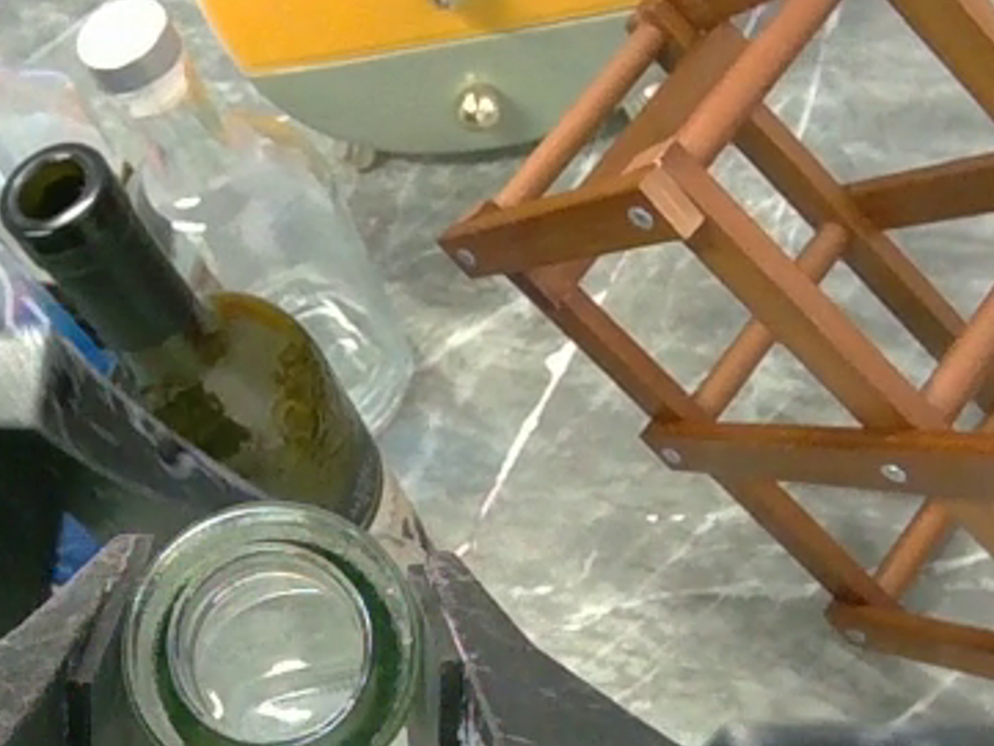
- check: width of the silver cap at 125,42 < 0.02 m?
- Nope
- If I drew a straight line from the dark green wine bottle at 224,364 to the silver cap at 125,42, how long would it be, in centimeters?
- 13 cm
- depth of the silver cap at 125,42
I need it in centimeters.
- 40 cm
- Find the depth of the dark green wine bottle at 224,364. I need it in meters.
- 0.35 m
